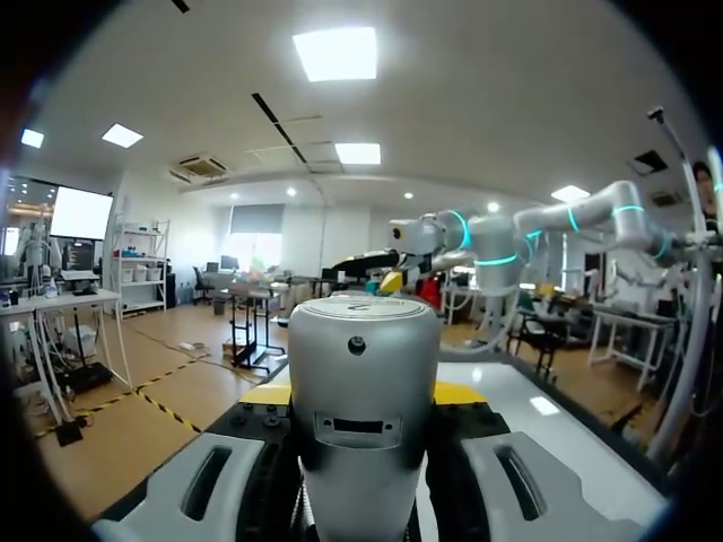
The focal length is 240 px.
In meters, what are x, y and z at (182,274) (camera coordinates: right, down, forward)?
(-3.887, -0.088, 3.956)

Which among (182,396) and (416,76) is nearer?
(182,396)

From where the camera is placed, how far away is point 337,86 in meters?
1.644

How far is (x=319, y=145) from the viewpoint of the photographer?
2826 mm

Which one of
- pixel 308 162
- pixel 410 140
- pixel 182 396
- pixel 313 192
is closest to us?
pixel 182 396

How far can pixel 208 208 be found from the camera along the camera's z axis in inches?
175.91

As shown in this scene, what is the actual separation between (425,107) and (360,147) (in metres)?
1.138

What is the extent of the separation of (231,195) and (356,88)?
3.767 meters

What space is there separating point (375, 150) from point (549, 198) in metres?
3.355

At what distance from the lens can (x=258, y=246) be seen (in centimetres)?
470.1

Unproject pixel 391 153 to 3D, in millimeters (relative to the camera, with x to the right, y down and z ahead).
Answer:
(343, -1758, 2995)

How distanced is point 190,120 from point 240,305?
3.061 metres

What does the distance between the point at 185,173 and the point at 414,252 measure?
476.3 centimetres

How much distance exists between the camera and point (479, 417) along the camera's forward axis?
67 mm

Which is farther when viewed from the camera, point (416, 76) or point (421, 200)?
point (421, 200)

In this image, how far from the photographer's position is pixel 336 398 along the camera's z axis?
2.62 inches

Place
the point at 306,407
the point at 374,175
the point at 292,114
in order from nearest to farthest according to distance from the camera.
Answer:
the point at 306,407
the point at 292,114
the point at 374,175

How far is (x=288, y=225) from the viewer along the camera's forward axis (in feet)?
15.497

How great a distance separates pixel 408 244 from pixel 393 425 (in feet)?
1.321

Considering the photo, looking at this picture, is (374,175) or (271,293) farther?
(374,175)

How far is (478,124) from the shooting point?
78.14 inches

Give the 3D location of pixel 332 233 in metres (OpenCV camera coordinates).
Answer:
(-0.690, -0.931, 4.757)

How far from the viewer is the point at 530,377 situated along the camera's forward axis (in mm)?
474
